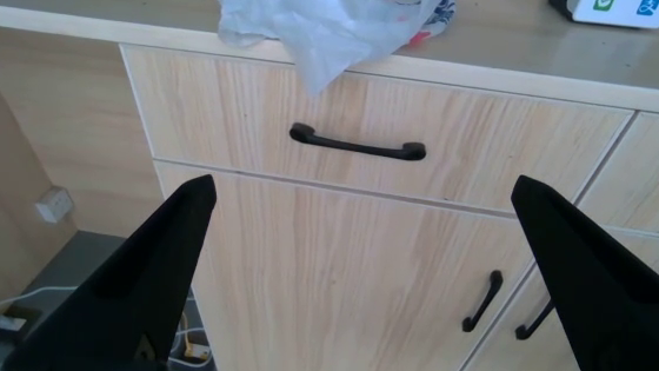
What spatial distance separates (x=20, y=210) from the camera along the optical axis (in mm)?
1115

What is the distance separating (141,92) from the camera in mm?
375

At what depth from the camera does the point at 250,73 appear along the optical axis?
345mm

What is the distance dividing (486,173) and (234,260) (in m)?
0.338

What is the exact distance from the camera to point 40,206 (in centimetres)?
116.2

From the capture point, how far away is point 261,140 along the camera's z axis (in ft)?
1.272

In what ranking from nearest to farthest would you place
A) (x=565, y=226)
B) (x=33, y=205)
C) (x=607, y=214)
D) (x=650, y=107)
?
(x=565, y=226)
(x=650, y=107)
(x=607, y=214)
(x=33, y=205)

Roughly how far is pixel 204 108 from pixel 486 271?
36.3 centimetres

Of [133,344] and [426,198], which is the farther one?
[426,198]

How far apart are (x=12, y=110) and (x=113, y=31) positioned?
3.109 feet

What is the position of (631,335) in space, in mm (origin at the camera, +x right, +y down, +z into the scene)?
(59, 29, 73)

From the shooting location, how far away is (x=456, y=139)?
35.0 centimetres

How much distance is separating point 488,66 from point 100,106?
968 millimetres

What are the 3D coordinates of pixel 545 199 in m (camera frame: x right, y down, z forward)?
(0.062, 0.004, 0.108)

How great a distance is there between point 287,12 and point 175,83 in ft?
0.474

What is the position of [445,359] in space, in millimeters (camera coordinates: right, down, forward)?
(185, 277, 599)

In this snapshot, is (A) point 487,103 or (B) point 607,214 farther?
(B) point 607,214

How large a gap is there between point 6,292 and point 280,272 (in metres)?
1.080

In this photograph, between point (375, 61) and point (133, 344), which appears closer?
point (133, 344)

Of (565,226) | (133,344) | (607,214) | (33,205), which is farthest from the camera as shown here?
(33,205)

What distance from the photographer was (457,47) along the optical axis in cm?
33.1

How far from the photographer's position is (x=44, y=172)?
116.4 centimetres

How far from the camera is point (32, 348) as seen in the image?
0.064 m
